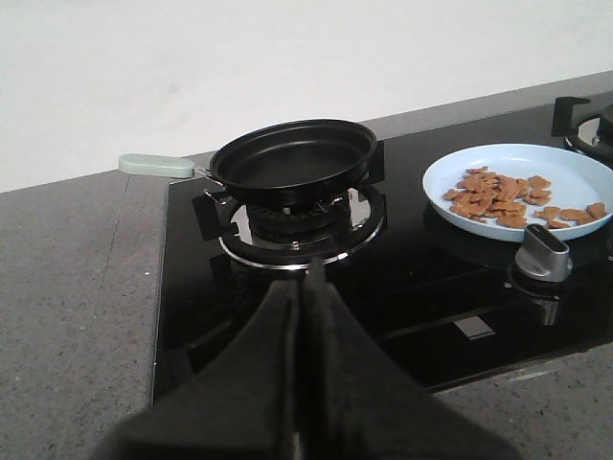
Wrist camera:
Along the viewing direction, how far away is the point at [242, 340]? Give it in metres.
around 0.087 metres
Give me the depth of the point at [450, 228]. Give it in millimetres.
around 464 millimetres
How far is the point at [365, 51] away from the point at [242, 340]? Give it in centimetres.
around 69.3 centimetres
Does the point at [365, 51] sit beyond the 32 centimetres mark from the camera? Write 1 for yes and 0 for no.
1
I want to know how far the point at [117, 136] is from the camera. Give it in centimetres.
around 69.6 centimetres
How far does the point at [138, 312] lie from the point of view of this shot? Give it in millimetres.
around 420 millimetres
